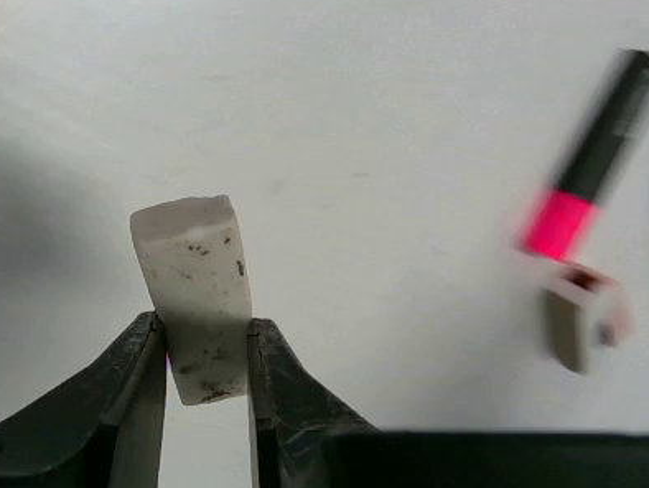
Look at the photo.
Prompt: What distance separates the spot at pixel (121,81) from the camera?
(a) 156.4 centimetres
(b) 20.2 centimetres
(c) 79.0 centimetres
(d) 39.9 centimetres
Response: (b) 20.2 centimetres

Prompt: What distance separates the spot at pixel (42,441) from the camera?
(a) 7.3 centimetres
(b) 5.1 centimetres
Response: (a) 7.3 centimetres

Prompt: What distance separates the spot at pixel (610,427) from the camera?
(a) 49.9 centimetres
(b) 33.9 centimetres
(c) 108.7 centimetres
(d) 73.7 centimetres
Response: (a) 49.9 centimetres

Prompt: What distance separates the spot at pixel (404,459) from the camera?
(a) 32.2 centimetres
(b) 7.2 centimetres
(c) 15.2 centimetres
(d) 3.4 centimetres
Response: (d) 3.4 centimetres

